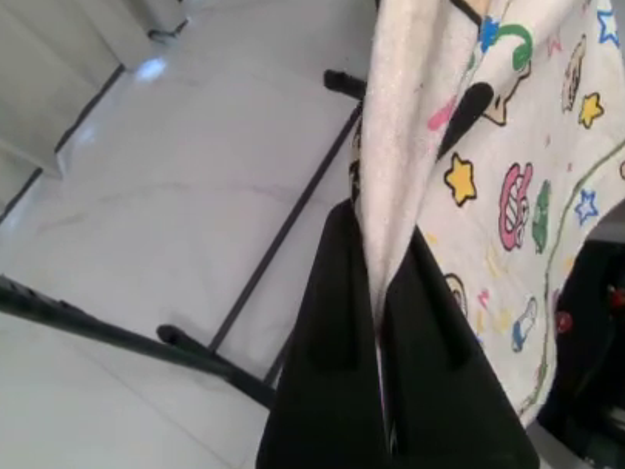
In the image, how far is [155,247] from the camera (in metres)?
1.165

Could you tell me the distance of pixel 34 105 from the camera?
4.060ft

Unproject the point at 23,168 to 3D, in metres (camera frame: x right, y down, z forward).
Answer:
(-0.726, -0.166, 1.273)

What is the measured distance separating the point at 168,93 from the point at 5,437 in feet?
2.906

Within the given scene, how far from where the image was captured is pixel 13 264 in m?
1.225

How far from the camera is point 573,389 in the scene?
2.264ft

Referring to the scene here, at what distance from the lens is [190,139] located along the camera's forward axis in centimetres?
126.9

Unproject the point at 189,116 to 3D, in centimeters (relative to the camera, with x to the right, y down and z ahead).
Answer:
(-31.7, -30.5, 130.0)

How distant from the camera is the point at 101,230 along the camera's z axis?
121.5cm

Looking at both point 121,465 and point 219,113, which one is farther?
point 219,113

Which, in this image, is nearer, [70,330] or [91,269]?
[70,330]

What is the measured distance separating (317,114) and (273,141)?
0.400 ft

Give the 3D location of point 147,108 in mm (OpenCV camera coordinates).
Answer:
(-437, -334, 1337)

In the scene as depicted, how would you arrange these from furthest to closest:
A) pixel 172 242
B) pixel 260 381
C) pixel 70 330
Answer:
pixel 172 242
pixel 260 381
pixel 70 330

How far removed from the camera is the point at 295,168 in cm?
116.9

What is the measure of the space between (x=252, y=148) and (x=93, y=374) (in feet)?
2.003

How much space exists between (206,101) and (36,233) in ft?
1.749

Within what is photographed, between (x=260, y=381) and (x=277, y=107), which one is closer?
(x=260, y=381)

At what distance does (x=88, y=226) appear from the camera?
122.6 centimetres

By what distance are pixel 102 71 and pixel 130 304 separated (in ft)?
2.179

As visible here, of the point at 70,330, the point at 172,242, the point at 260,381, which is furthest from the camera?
the point at 172,242

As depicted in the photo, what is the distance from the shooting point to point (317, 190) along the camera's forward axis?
113.2cm

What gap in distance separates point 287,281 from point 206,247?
0.698 feet
